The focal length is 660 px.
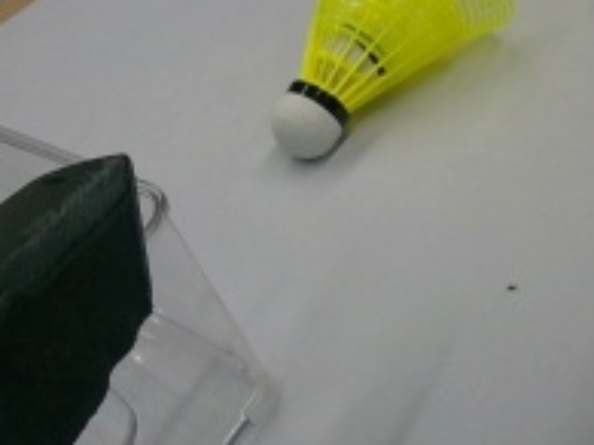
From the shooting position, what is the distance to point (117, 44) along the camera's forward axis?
38.9 centimetres

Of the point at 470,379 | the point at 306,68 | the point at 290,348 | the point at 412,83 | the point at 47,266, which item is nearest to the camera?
the point at 47,266

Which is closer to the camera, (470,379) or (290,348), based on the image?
(470,379)

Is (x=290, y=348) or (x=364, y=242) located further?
(x=364, y=242)

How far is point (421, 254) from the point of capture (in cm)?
21.0

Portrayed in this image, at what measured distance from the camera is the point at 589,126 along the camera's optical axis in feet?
0.74

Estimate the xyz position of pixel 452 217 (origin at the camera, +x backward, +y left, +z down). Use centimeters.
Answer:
(-21.8, -5.3, -0.2)

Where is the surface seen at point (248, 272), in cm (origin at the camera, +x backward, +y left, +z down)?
(-22.9, 1.5, 1.7)

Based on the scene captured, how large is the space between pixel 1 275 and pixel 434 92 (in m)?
0.23

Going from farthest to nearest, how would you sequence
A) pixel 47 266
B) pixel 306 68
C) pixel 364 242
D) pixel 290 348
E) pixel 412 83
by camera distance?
1. pixel 412 83
2. pixel 306 68
3. pixel 364 242
4. pixel 290 348
5. pixel 47 266

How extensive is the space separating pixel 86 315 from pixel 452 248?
14.5cm

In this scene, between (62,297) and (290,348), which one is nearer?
(62,297)

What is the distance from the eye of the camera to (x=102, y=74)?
36.7cm

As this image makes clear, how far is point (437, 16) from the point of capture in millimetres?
254

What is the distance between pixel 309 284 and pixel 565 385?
0.284 ft

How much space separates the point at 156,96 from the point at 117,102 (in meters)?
0.02

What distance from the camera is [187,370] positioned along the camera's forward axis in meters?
0.21

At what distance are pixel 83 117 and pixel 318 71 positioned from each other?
0.14 metres

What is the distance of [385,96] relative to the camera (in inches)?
10.94

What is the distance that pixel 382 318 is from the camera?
0.20 meters

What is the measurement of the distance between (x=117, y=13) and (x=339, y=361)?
1.005 feet

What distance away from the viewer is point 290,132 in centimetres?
25.3

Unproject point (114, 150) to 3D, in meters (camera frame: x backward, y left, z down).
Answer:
(-0.309, 0.080, -0.032)
